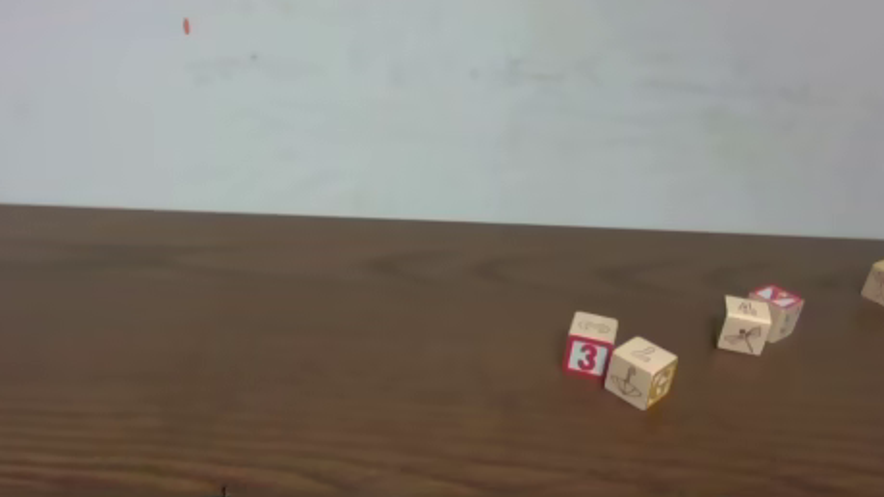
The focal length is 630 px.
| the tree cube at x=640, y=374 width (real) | 3.9cm |
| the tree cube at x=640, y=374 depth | 37.9cm |
